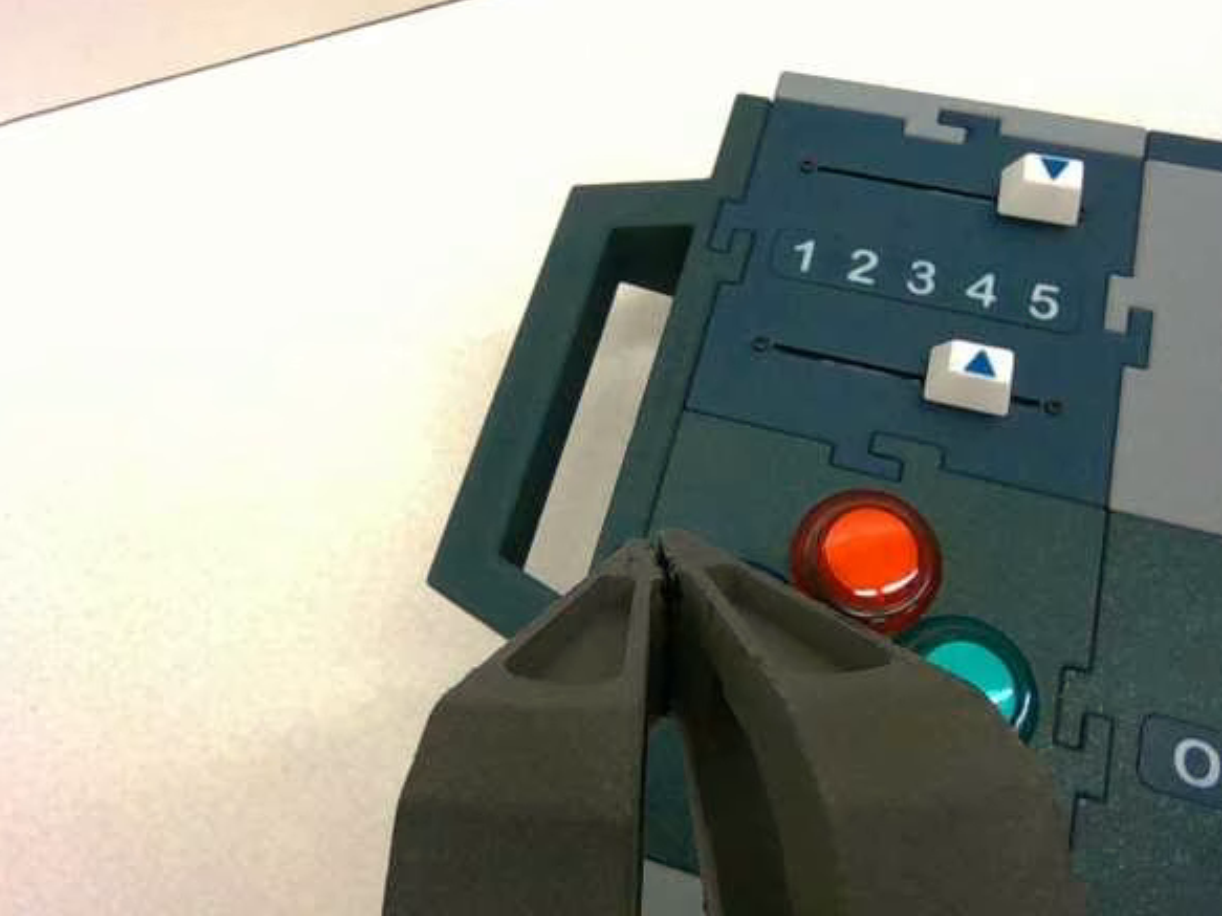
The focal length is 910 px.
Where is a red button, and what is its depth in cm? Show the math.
Location: (862, 543)
Opposite edges: (805, 520), (936, 590)
Span in pixels = sqrt((936 - 805)^2 + (590 - 520)^2) = 149 px
Actual span ≈ 3.2 cm
Depth = focal length * actual span / span in pixels = 910 * 3.2 / 149 = 19.5 cm
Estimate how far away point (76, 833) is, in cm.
28.5
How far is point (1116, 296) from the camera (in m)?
0.22
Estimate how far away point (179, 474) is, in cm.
33.2
